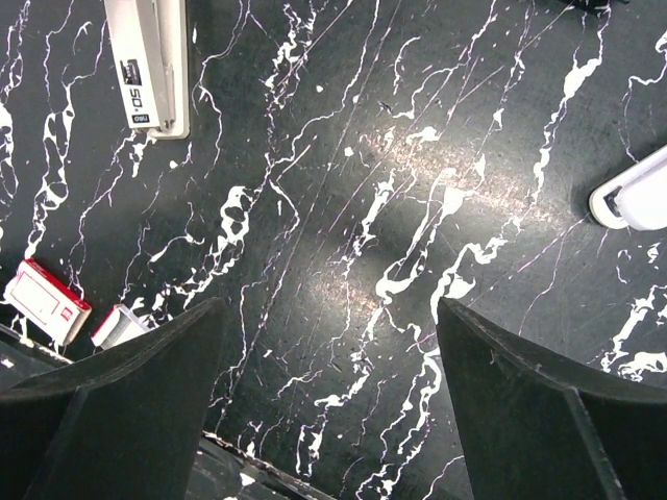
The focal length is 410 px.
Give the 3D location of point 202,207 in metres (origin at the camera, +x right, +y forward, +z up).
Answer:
(-0.101, 0.315, 0.036)

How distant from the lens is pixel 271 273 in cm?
31.3

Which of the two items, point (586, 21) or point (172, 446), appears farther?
point (586, 21)

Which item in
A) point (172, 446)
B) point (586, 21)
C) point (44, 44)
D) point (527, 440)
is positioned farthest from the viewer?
point (44, 44)

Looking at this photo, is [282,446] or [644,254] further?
[282,446]

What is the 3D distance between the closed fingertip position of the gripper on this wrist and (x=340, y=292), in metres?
0.16

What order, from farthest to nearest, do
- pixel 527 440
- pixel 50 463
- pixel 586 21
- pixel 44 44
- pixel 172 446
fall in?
pixel 44 44
pixel 586 21
pixel 172 446
pixel 527 440
pixel 50 463

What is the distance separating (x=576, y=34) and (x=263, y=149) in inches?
8.68

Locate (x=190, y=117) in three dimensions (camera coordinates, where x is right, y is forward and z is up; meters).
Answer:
(-0.109, 0.307, 0.103)

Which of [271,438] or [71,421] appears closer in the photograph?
[71,421]

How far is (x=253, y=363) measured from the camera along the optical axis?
32.5 centimetres

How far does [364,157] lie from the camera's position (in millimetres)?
290

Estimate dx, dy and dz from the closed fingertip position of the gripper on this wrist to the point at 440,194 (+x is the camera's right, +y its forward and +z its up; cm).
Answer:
(7.5, 13.5, 6.1)

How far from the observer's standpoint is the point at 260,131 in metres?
0.30

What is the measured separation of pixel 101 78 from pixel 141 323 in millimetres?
196

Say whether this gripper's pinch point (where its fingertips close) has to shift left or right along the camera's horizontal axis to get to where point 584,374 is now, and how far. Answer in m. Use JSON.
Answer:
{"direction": "right", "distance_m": 0.051}

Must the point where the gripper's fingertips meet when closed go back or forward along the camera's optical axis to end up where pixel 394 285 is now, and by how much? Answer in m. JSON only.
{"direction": "forward", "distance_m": 0.149}

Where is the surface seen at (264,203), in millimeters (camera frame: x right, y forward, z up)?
(-52, 306, 38)

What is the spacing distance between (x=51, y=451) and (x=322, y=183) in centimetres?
25.3

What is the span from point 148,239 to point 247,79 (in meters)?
0.15

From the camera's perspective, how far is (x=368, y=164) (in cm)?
29.0

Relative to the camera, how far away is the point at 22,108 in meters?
0.33

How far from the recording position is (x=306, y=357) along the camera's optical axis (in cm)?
31.7

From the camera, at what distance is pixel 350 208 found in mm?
296

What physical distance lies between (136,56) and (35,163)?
5.80 inches

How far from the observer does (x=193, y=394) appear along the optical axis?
0.12m

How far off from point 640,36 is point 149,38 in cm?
31.2
